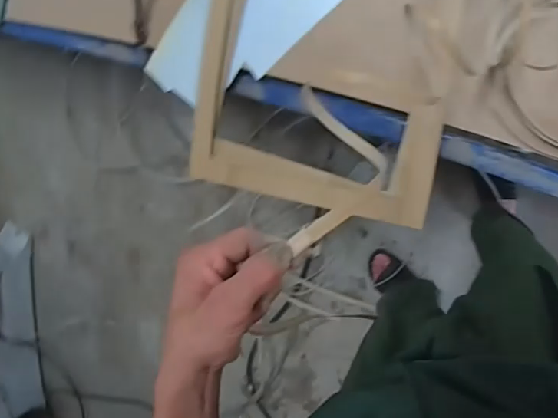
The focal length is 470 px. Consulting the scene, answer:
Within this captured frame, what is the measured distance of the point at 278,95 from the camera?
787 millimetres

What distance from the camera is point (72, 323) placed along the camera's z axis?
2039 millimetres

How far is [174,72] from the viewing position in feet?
2.69

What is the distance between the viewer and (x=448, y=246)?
4.307 ft

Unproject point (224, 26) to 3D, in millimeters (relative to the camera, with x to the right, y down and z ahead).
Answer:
(-101, -307, 758)

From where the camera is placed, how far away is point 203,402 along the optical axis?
0.36m

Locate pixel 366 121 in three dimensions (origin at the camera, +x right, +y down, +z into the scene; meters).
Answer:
(0.137, -0.138, 0.731)

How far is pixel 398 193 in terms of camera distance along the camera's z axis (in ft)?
2.33

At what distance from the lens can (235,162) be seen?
811 millimetres

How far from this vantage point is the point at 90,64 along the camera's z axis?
5.108ft

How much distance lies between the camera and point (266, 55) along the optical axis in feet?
2.48

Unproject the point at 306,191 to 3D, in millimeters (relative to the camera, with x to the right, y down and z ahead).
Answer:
(44, -28, 764)
